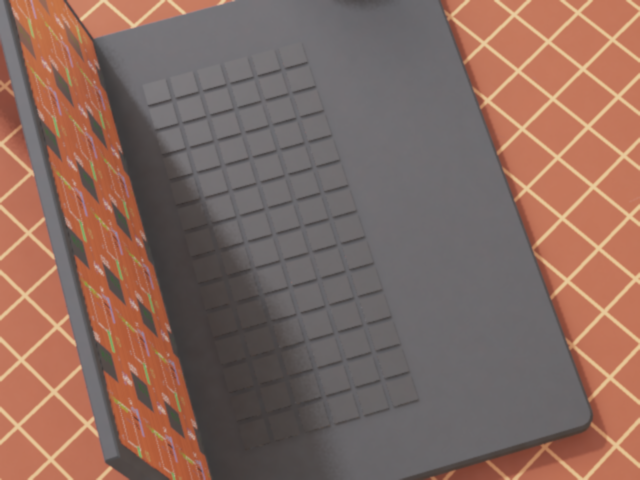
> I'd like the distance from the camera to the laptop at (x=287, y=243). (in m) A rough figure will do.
1.06
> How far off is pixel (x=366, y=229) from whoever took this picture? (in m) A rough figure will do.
1.06
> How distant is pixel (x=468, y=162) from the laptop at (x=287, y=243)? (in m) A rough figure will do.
0.13
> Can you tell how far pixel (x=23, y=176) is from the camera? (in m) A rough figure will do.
1.10
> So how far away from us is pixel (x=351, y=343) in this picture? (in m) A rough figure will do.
1.03
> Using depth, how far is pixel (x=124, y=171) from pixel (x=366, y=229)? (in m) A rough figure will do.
0.16
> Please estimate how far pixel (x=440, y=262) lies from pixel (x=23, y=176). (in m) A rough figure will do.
0.28
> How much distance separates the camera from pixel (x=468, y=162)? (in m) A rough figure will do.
1.08
